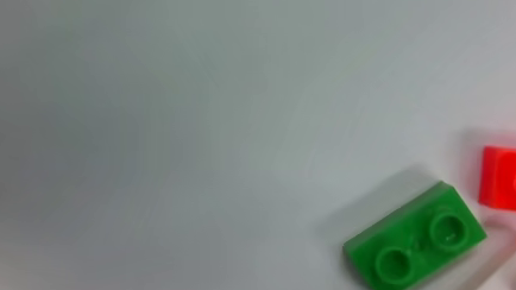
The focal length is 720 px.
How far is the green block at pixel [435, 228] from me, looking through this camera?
0.182 m
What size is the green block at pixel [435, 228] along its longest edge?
0.031 m
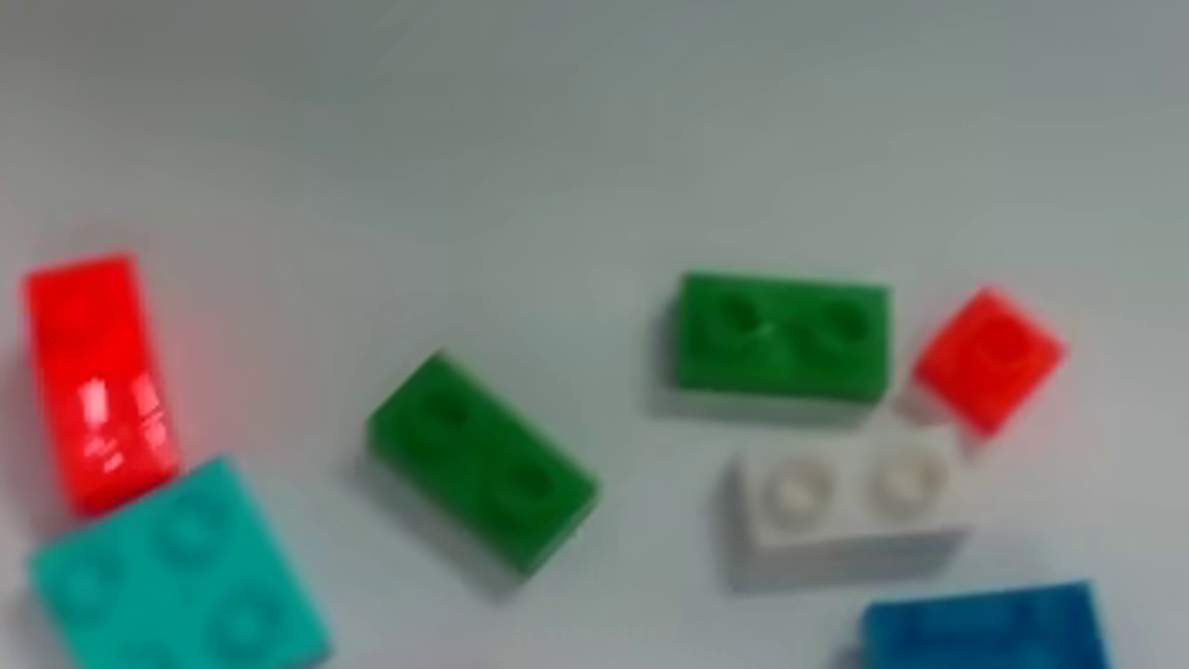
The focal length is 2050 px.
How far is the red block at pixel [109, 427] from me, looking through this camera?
0.284 m
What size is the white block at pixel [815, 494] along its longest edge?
0.032 m
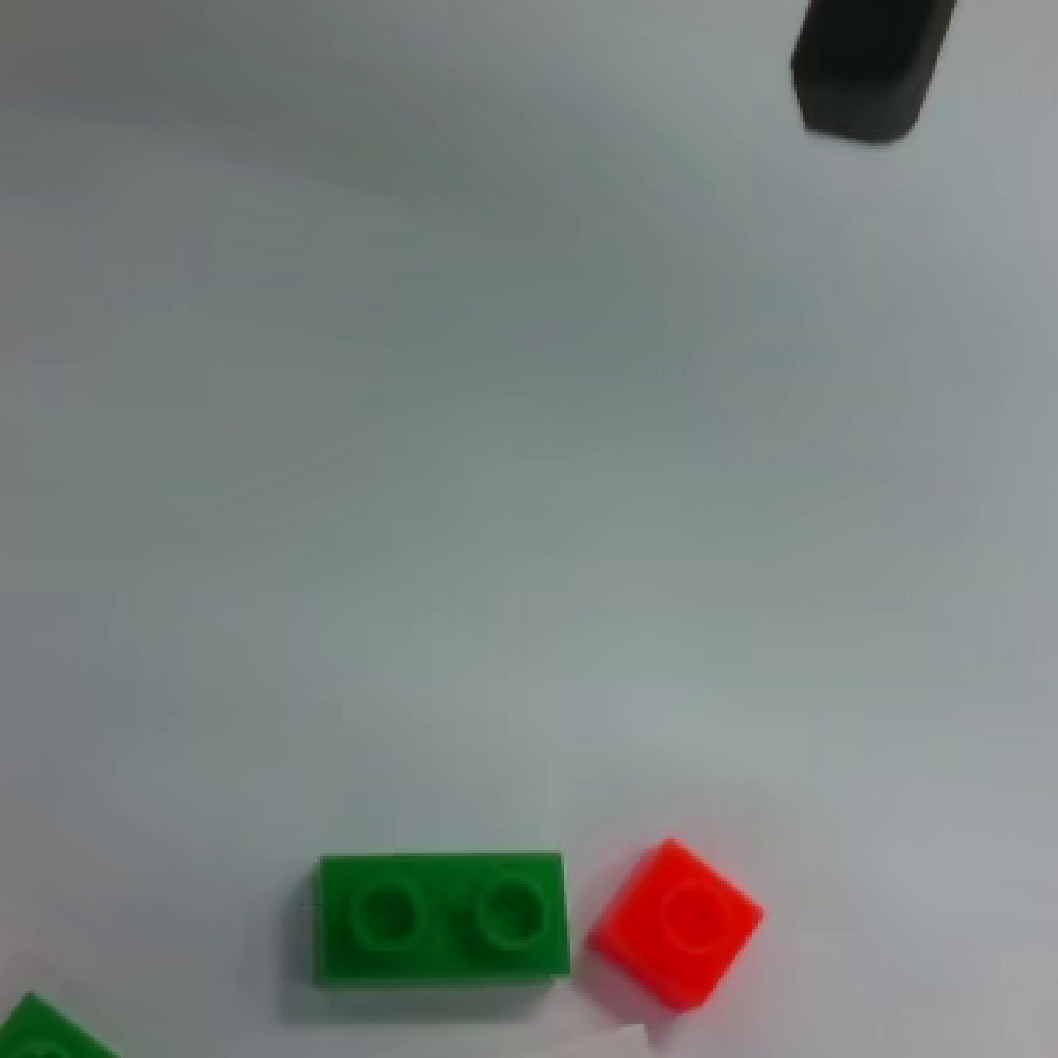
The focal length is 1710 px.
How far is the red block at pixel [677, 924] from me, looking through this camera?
0.217 m
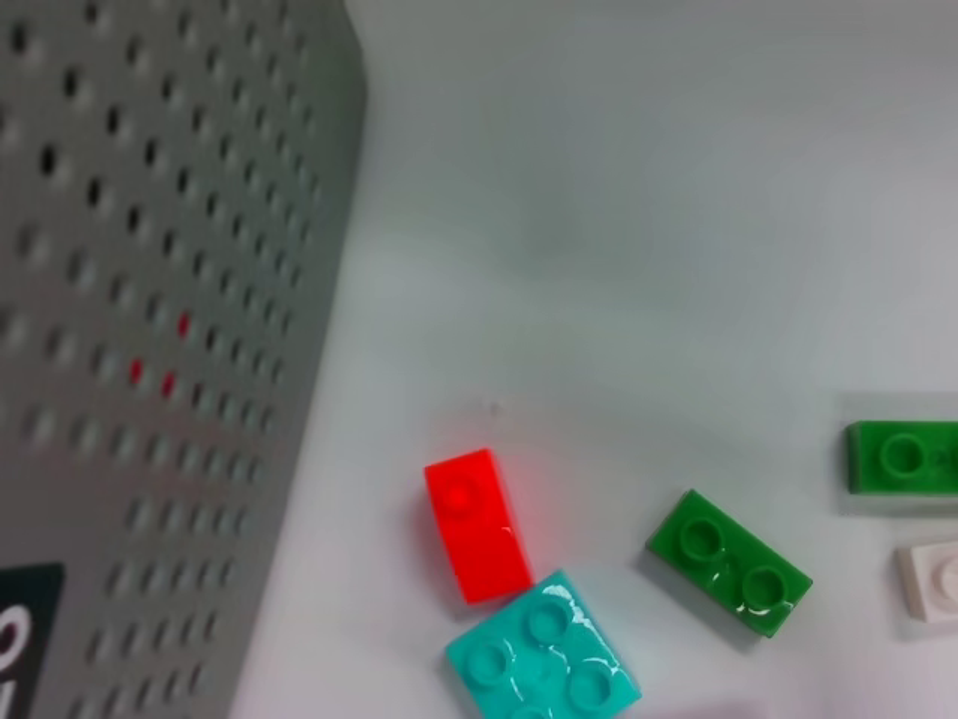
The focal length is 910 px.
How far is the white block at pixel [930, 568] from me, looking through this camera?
0.190 m
